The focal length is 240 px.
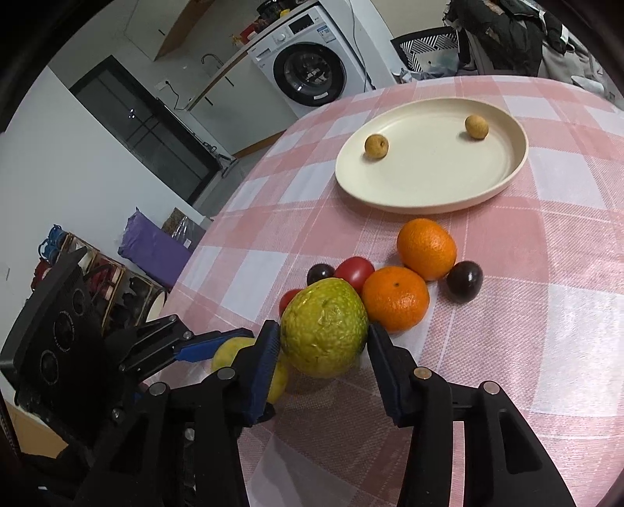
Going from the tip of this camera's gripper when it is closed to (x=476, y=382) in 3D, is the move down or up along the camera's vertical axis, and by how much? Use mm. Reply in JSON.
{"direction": "down", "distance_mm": 25}

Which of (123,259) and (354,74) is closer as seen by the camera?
(354,74)

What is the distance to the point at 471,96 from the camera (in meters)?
0.228

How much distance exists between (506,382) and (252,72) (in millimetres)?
1977

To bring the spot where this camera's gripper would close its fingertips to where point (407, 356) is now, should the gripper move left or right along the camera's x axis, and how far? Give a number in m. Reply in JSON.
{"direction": "right", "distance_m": 0.034}

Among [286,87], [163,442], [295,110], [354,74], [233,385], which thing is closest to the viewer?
[163,442]

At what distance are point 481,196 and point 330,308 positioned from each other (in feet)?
0.408

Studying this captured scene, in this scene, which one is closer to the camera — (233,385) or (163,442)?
(163,442)

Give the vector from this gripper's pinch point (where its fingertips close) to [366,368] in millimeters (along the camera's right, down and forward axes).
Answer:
(26, 25, 11)

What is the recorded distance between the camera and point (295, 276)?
0.712 ft

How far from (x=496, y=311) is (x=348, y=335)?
91mm

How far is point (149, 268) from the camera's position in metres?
1.095

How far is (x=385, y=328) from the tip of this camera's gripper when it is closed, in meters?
0.034

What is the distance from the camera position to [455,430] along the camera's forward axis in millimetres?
92

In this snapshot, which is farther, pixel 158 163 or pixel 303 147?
pixel 158 163

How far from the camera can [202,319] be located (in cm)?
26.8

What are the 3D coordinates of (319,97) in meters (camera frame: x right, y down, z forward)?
(-0.022, -1.079, 1.215)

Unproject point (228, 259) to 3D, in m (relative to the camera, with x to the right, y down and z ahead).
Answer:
(-0.127, -0.014, 0.304)

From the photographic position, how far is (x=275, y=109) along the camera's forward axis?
1555 millimetres

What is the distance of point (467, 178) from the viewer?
166 mm

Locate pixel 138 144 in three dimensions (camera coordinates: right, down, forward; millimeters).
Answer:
(-1763, -1198, 1526)

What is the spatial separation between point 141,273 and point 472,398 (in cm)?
167.1

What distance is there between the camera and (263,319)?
21.0cm

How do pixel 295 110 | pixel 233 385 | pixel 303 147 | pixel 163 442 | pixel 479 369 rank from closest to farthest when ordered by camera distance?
1. pixel 163 442
2. pixel 233 385
3. pixel 479 369
4. pixel 303 147
5. pixel 295 110

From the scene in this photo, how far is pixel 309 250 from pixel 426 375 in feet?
0.552

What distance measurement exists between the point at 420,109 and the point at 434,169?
0.116 metres

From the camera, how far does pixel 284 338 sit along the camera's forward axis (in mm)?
112
